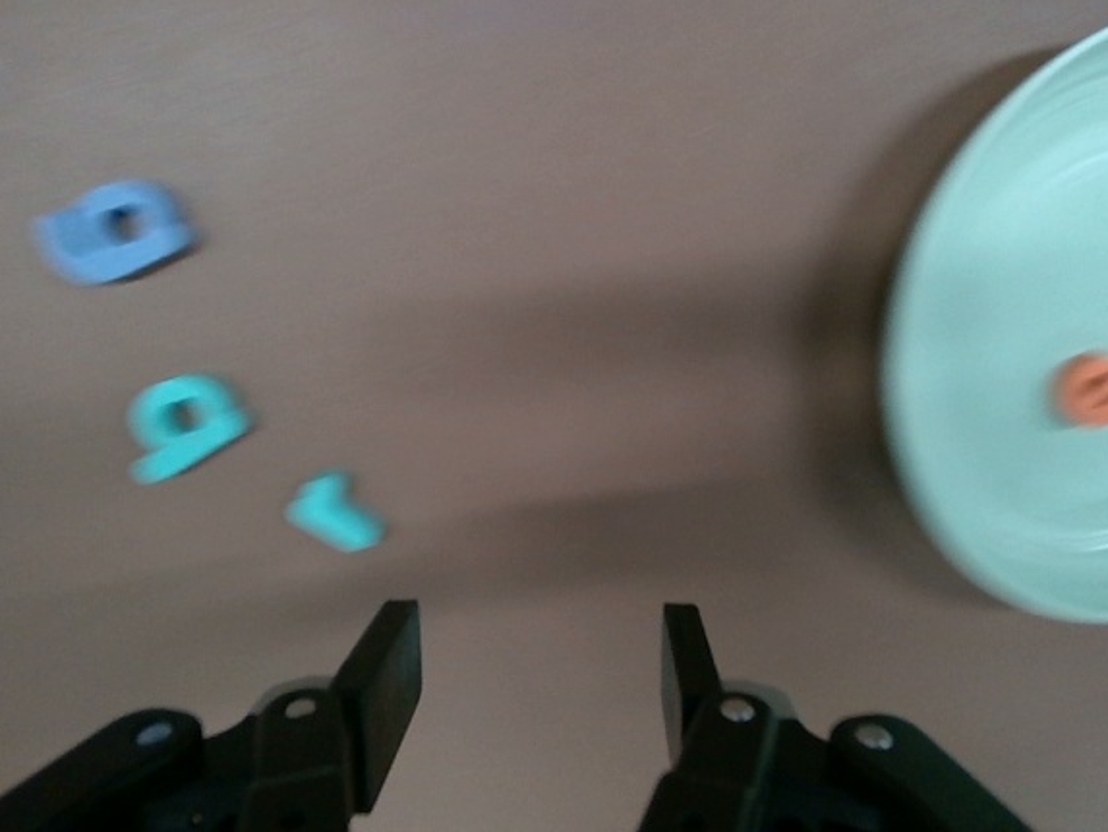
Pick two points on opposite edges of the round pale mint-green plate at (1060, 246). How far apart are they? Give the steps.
Real span ≈ 17.3 cm
Edges: (1045, 66), (1045, 614)
Span in the image = 614 - 66 = 548 px
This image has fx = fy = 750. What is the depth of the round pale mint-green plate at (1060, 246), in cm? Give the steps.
Distance = focal length × real span / span in the image = 750 × 17.3 / 548 = 23.7 cm
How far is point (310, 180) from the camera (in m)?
0.217
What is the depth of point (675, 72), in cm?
22.4
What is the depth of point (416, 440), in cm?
23.6
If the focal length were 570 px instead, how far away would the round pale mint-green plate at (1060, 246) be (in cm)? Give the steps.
Distance = focal length × real span / span in the image = 570 × 17.3 / 548 = 18.0 cm
